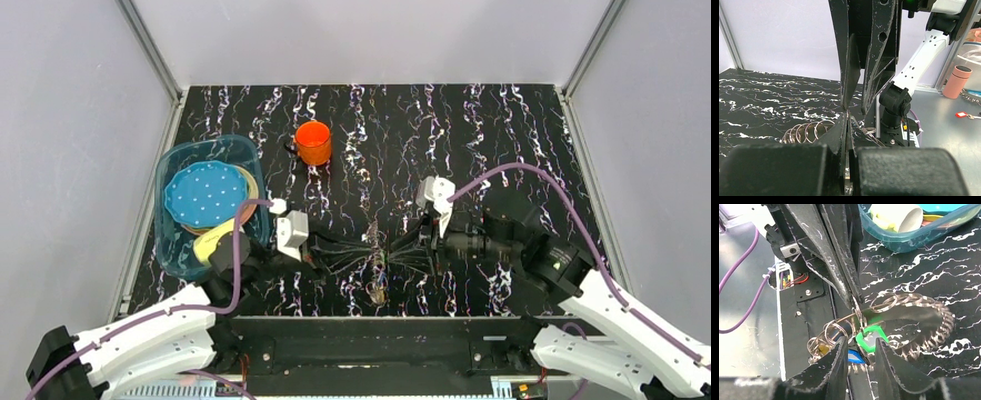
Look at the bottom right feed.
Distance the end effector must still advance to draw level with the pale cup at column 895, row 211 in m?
0.392 m
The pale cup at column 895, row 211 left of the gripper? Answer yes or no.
no
